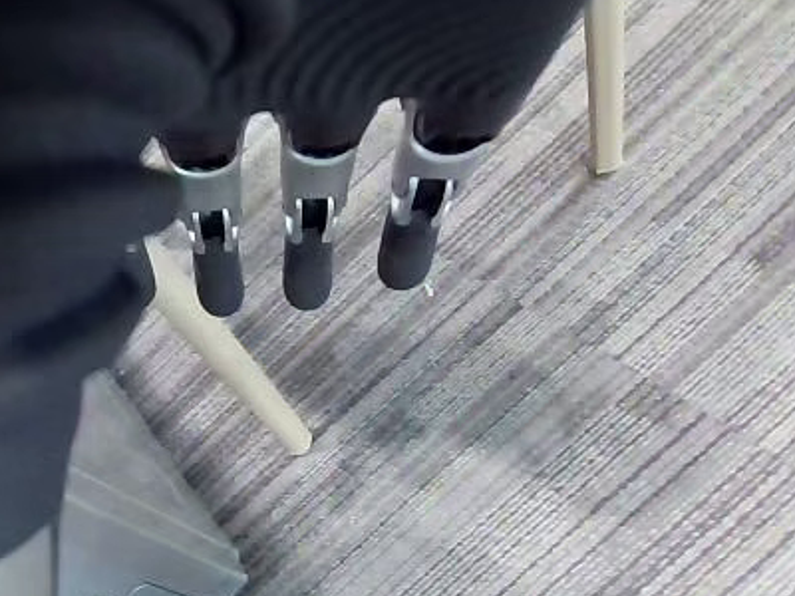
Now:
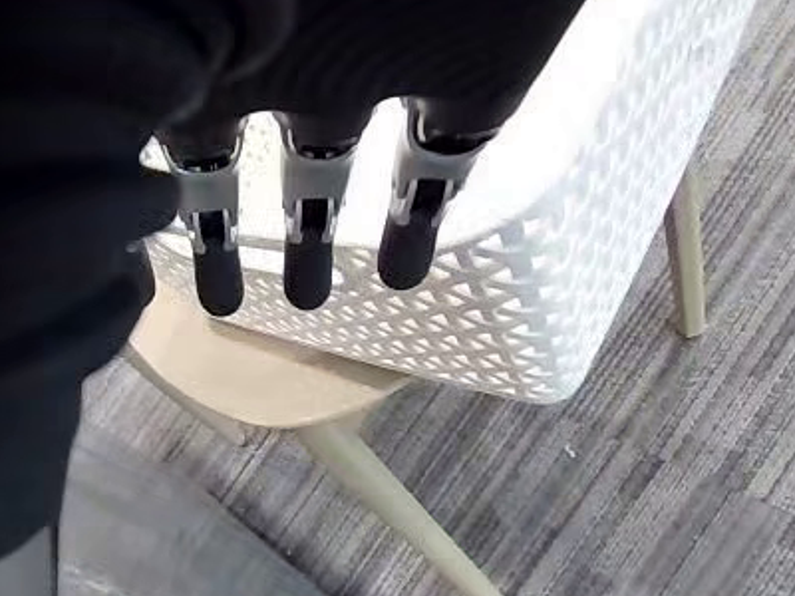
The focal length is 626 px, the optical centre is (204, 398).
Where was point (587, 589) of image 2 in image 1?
[396, 432]
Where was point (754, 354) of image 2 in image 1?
[664, 198]
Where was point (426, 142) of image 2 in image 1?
on the gripper
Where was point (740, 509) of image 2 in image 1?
[587, 364]
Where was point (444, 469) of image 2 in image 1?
hidden
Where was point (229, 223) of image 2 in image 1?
on the gripper
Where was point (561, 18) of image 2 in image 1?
on the gripper
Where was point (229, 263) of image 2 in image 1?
on the gripper
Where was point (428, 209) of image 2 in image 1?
on the gripper
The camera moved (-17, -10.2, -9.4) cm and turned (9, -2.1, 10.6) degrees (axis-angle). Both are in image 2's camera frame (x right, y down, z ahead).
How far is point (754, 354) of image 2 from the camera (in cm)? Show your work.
Same point in image 1: (664, 198)
Lens distortion: small
With the camera's turn undone = (664, 198) rotated by (-9, 2.1, -10.6) degrees = (642, 217)
Disparity in y = 217 - 354 = -137 px
Pixels from centre = 217 - 398 = -181 px
Depth = (focal length * move down - pixels from centre * move ahead) / disparity = (626 * (-10.2) - (-181) * (-9.4)) / (-137) = (-6385.2 - 1701.4) / (-137) = -8086.6 / (-137) = 59.0 cm
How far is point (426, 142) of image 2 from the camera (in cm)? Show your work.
Same point in image 1: it moves with the camera, so can't triangulate
Depth by eye ~ 12.0 cm
